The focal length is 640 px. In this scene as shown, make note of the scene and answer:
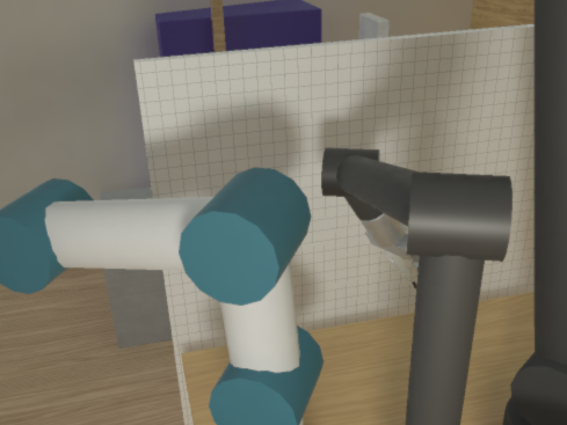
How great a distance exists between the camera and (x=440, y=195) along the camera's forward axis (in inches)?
18.58

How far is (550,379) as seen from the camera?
800 millimetres

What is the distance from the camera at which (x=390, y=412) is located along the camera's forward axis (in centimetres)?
94.6

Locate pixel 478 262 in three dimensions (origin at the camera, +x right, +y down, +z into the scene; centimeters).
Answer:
(15.1, 3.9, 49.6)

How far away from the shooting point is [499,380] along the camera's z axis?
100.5 centimetres

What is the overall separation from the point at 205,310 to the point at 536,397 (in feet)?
1.859

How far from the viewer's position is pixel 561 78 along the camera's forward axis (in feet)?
2.252

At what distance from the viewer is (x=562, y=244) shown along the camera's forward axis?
74.8cm

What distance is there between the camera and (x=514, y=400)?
2.783 feet

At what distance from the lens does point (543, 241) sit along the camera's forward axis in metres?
0.768

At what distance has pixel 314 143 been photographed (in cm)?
105.4

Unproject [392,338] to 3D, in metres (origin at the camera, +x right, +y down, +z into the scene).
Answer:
(0.190, 0.221, 1.109)

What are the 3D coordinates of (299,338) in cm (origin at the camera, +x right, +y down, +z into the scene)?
(1.9, 15.3, 76.3)
